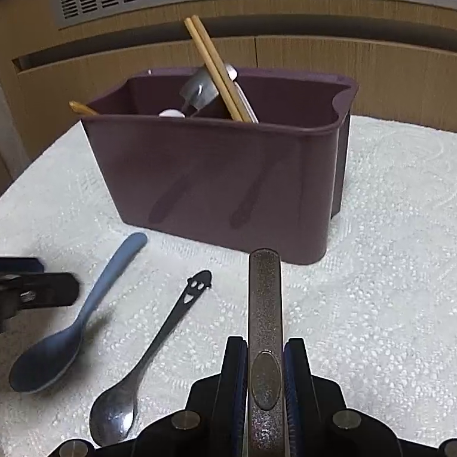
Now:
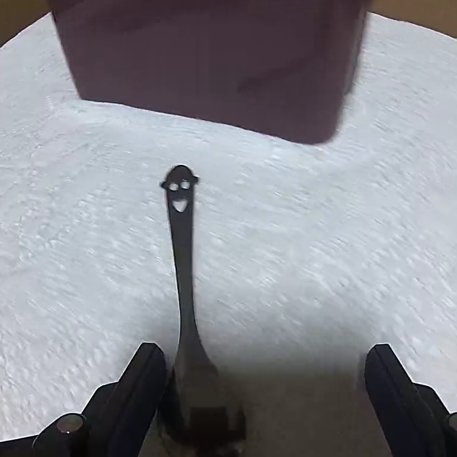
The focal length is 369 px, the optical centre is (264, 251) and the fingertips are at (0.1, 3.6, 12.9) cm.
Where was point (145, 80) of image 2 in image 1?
[172, 213]
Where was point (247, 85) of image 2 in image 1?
[253, 226]
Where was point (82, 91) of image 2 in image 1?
[124, 216]
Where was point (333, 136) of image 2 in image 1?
[323, 256]
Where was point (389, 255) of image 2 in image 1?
[358, 350]
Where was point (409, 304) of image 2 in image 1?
[370, 385]
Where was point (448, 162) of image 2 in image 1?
[414, 266]
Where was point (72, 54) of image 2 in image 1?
[112, 185]
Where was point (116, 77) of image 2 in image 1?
[153, 212]
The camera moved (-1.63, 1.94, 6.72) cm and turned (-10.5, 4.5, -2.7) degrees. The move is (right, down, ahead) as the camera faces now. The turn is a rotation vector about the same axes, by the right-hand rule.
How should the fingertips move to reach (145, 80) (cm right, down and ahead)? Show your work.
Same point in image 1: (172, 213)
Lens distortion: too large to triangulate
Depth by eye ≈ 17.9 cm
Right of the camera ≈ -6.5 cm
Down from the camera ≈ -9.4 cm
Offset = (right, down, depth) − fingertips = (-6.5, -9.4, 17.9) − (0.1, 3.6, 12.9) = (-6.6, -13.0, 5.0) cm
Between the fingers? no
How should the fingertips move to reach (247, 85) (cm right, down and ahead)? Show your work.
Same point in image 1: (253, 226)
Lens distortion: too large to triangulate
Depth by eye ≈ 16.3 cm
Right of the camera ≈ -0.8 cm
Down from the camera ≈ -7.9 cm
Offset = (right, down, depth) − fingertips = (-0.8, -7.9, 16.3) − (0.1, 3.6, 12.9) = (-0.9, -11.5, 3.4) cm
Between the fingers? no
